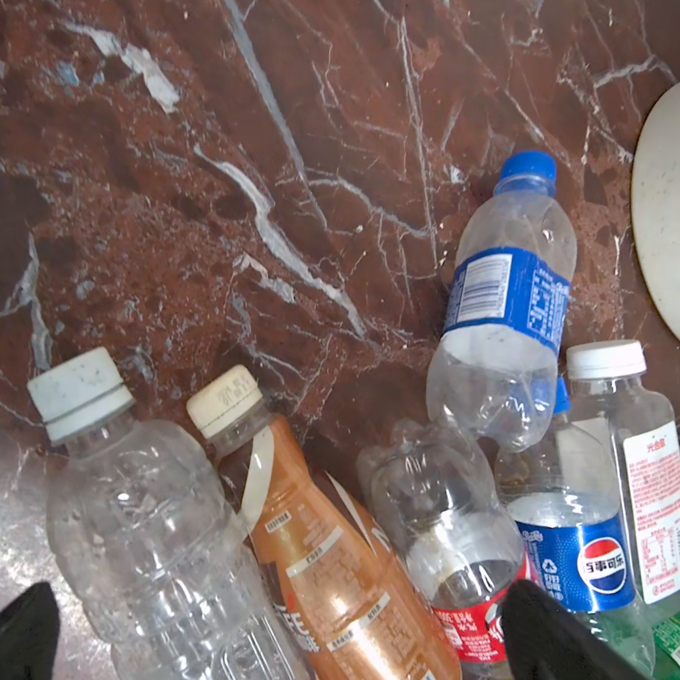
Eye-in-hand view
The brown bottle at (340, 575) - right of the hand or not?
Yes
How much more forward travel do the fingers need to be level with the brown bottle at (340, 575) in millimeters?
63
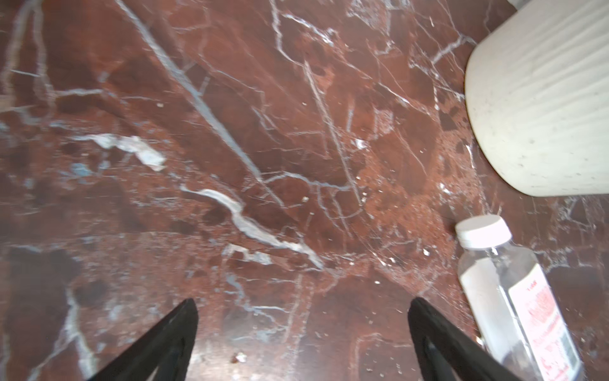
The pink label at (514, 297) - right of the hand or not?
Yes
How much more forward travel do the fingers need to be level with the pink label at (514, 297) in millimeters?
62
